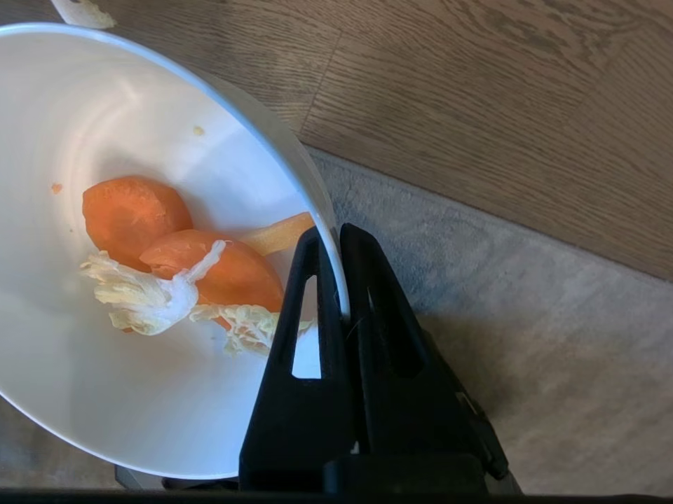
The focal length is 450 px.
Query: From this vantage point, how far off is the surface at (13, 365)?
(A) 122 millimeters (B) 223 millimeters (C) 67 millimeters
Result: A
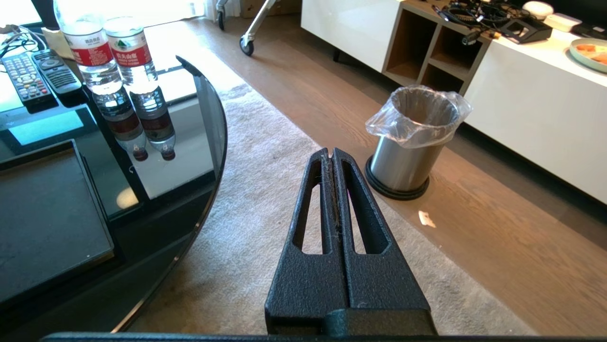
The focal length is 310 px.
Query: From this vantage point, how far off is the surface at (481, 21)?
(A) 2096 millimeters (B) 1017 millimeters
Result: B
